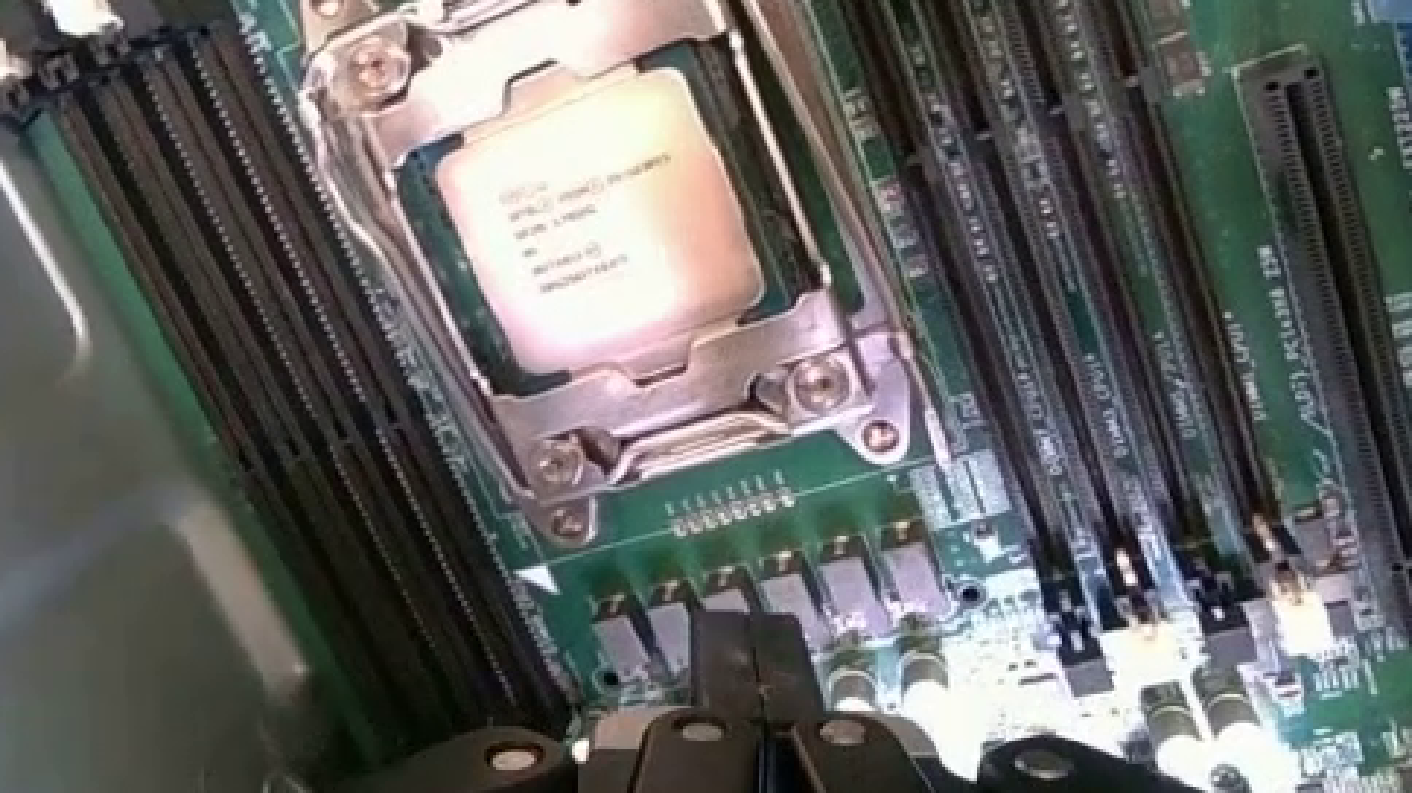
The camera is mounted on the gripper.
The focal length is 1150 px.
For a 3.8 inches opening, is the cpu narrow enough? Yes or no? yes
